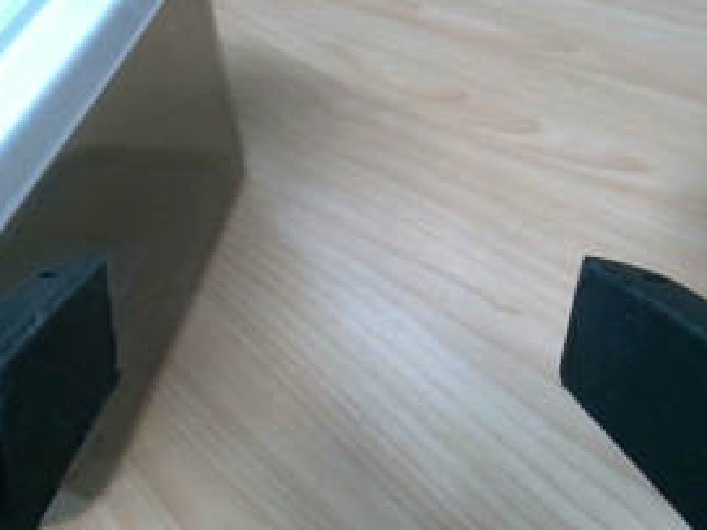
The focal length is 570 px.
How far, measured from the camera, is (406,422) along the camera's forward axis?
20.2 cm

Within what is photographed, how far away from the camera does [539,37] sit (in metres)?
0.324

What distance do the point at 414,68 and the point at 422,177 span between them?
8.5 cm

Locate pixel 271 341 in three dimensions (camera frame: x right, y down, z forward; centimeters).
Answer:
(-3.4, 3.1, 22.6)

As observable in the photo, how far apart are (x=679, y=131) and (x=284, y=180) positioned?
18.0cm

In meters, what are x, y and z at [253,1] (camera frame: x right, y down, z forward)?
(-0.071, -0.186, 0.390)

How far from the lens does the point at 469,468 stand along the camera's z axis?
19.1 cm

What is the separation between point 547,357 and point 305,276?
99mm

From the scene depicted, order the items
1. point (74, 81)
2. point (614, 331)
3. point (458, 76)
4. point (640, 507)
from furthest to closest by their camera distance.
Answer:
point (458, 76)
point (640, 507)
point (74, 81)
point (614, 331)

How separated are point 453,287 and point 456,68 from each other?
144 millimetres

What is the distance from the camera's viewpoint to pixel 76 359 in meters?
0.079

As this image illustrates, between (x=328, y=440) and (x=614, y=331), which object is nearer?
(x=614, y=331)

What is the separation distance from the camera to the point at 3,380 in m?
0.061

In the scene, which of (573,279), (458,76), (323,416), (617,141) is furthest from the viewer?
(458,76)

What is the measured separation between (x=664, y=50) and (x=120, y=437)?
1.038 feet

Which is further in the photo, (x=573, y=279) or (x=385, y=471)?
(x=573, y=279)

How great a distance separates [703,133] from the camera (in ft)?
0.880

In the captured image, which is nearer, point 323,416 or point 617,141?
point 323,416

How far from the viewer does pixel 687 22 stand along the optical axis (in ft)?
1.039

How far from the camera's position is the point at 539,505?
0.183 metres

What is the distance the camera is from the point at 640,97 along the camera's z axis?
287 millimetres

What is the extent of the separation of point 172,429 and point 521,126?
21.1cm

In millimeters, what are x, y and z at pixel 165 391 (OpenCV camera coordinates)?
(-75, 50, 218)
